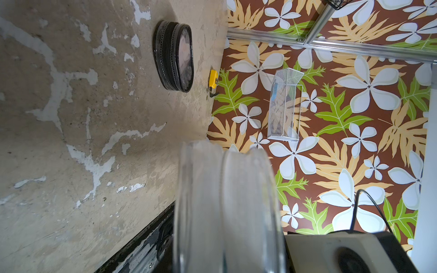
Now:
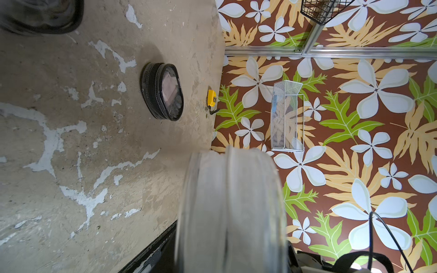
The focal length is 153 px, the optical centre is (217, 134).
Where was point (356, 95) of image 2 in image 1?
[350, 90]
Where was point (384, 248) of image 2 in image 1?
[361, 232]
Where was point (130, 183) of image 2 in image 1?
[137, 155]
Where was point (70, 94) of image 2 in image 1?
[81, 32]
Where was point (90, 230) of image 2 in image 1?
[95, 201]
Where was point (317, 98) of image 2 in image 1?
[314, 90]
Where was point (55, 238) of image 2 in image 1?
[59, 205]
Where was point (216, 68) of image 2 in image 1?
[218, 49]
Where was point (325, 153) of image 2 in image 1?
[317, 143]
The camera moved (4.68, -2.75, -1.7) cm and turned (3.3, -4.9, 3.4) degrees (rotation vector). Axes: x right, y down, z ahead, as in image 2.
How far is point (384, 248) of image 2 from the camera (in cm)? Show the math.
In image 1: (361, 232)
Lens distortion: small, but non-square pixels can throw off triangulation
Estimated depth ≈ 59.8 cm
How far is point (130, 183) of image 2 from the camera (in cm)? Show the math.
In image 1: (137, 155)
Lens distortion: small
With the camera's turn undone = (137, 155) rotated by (-3.3, 4.9, -3.4) degrees = (154, 167)
Parallax in x = 154 − 130 = 24 px
Pixels from centre = 154 − 217 = -63 px
Depth = (focal length × move right − pixels from centre × move ahead) ÷ parallax = (153 × 4.68 − (-63) × (-1.7)) ÷ 24 = (716.04 − 107.1) ÷ 24 = 608.94 ÷ 24 = 25.4 cm
